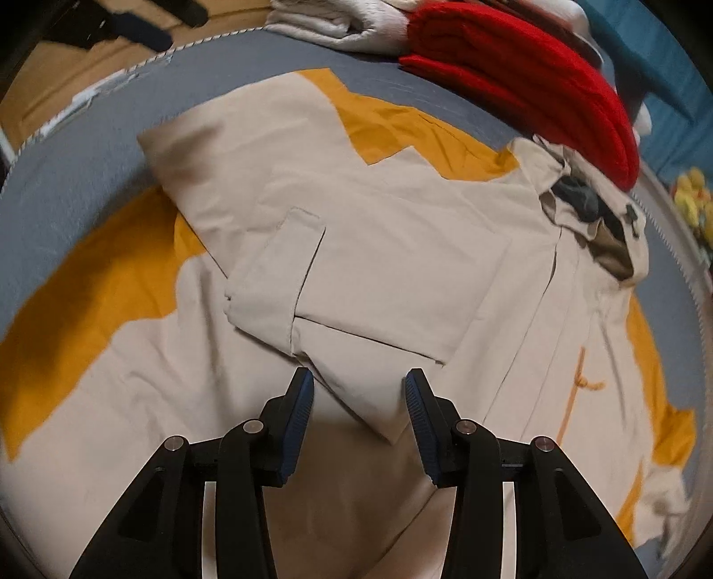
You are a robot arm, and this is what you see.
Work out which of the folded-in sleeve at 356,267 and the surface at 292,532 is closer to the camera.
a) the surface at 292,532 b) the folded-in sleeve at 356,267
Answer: a
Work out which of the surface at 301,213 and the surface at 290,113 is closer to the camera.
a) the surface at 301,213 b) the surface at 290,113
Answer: a
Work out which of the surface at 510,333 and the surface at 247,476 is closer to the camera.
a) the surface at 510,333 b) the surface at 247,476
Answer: b
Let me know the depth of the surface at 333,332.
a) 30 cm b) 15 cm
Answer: b
